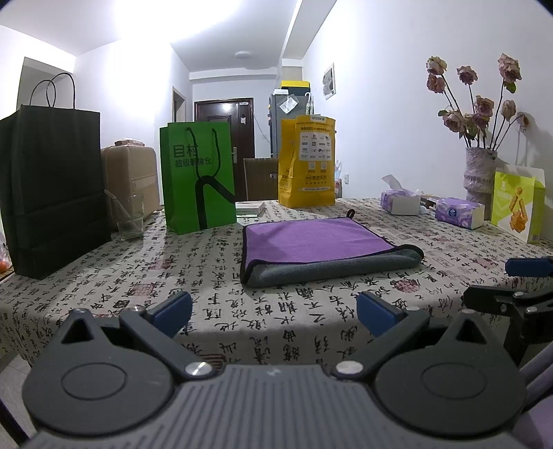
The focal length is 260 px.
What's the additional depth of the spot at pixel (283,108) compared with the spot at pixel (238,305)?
~2.92 m
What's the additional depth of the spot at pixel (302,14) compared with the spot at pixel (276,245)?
~1.60 m
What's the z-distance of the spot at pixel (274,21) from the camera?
~2.50 m
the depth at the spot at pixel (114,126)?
~2.55 m
